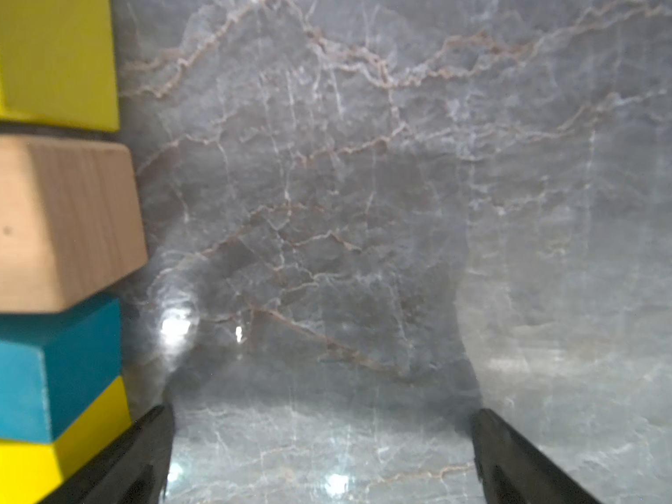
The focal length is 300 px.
In the photo, the yellow cube located at 0,59 is found to the left of the gripper.
